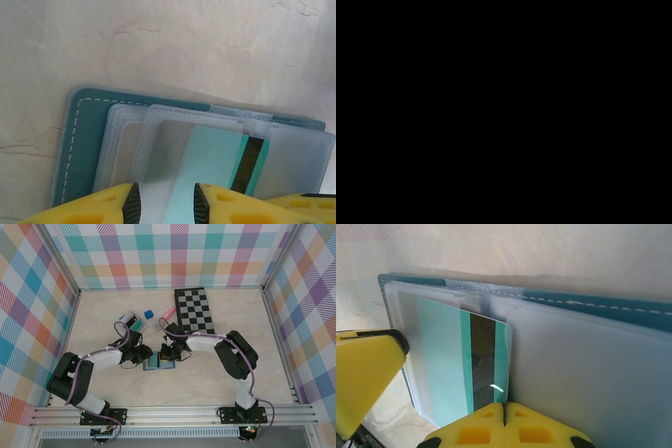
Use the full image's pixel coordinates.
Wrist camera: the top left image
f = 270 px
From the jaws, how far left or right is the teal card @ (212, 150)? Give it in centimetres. right: 1.9 centimetres
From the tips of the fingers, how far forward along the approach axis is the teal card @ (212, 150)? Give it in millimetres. ~22 millimetres
